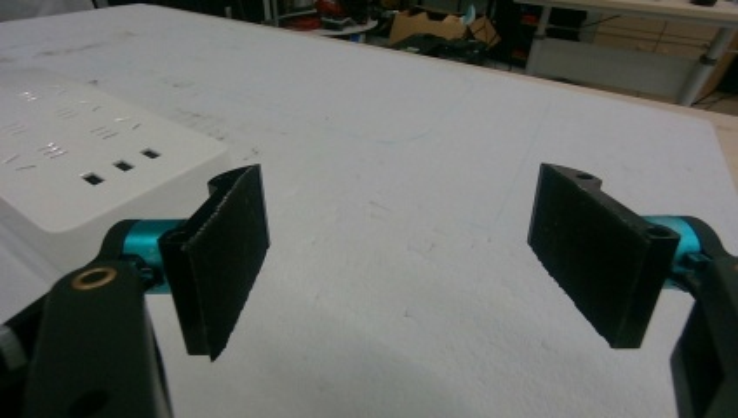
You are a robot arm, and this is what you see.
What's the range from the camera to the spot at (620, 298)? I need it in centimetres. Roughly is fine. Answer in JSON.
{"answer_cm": 8}
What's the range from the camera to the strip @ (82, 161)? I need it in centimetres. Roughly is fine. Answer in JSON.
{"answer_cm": 18}
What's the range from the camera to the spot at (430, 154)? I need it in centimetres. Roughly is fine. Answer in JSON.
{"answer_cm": 26}
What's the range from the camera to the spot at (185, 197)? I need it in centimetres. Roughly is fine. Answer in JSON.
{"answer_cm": 18}
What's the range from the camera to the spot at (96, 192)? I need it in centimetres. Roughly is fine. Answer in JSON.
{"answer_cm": 16}
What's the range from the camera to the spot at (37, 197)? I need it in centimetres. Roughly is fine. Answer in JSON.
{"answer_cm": 16}
